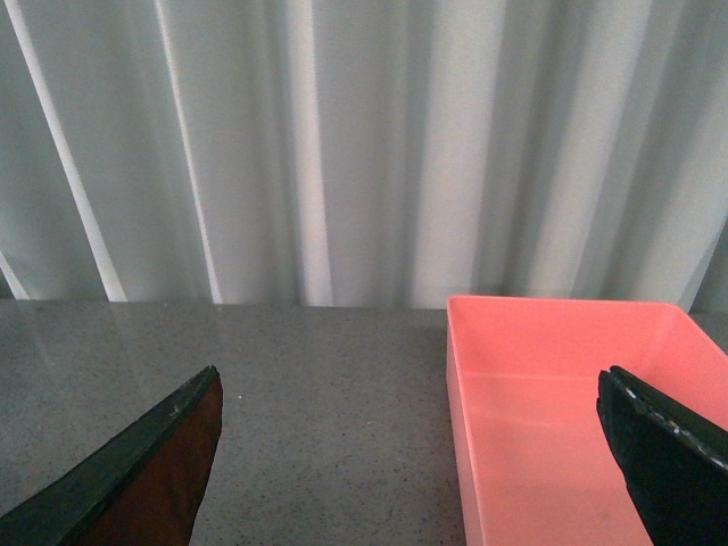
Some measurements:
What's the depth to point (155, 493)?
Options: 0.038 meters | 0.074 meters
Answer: 0.074 meters
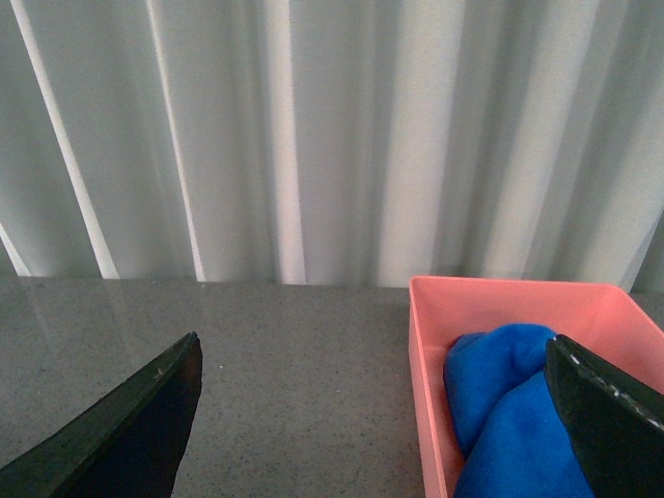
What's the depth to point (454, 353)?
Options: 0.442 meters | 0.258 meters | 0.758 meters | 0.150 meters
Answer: 0.442 meters
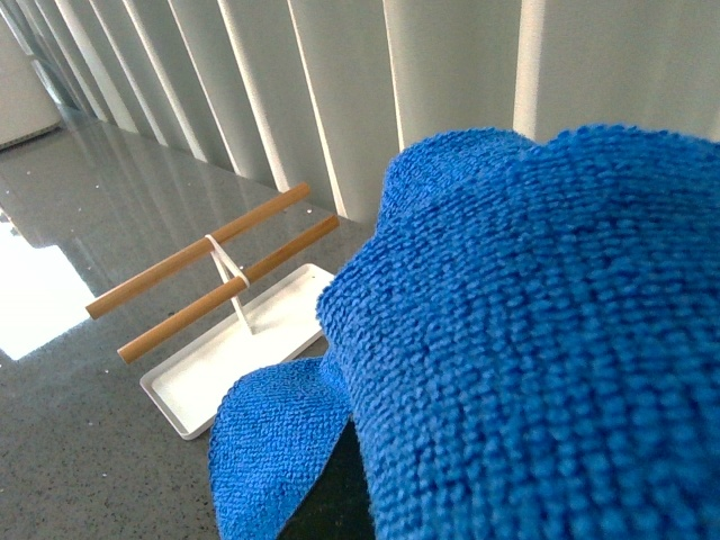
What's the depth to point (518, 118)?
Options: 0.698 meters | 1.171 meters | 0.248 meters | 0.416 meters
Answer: 0.416 meters
